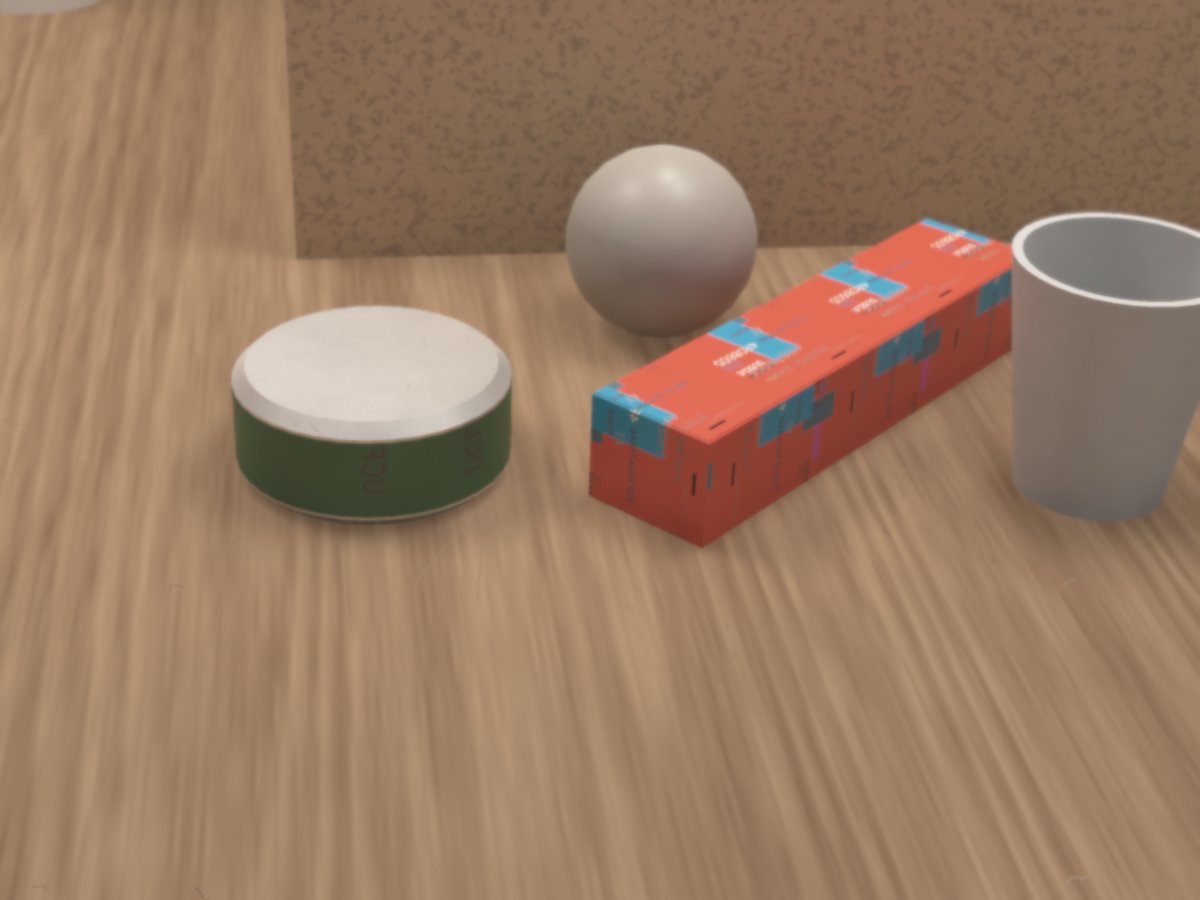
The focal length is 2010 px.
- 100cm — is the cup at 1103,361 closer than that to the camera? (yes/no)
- yes
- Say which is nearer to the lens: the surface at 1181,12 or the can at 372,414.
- the can at 372,414
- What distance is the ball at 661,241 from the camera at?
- about 66.7cm
